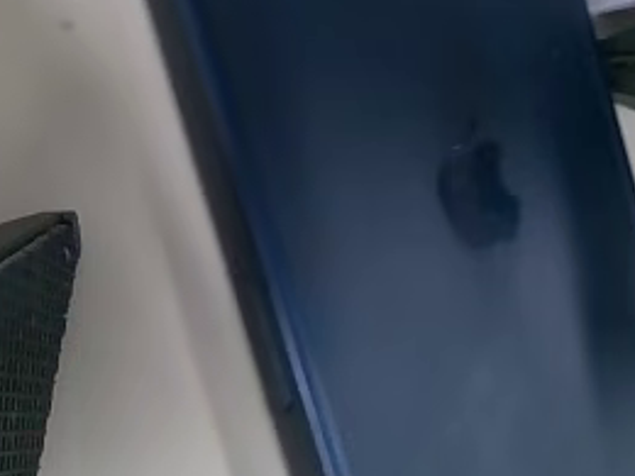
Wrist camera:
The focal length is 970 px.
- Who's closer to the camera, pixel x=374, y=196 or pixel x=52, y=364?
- Pixel x=52, y=364
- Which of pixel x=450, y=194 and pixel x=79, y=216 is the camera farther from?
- Pixel x=450, y=194
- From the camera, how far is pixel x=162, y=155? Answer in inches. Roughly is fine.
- 4 inches
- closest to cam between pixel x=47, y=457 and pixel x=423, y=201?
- Pixel x=47, y=457
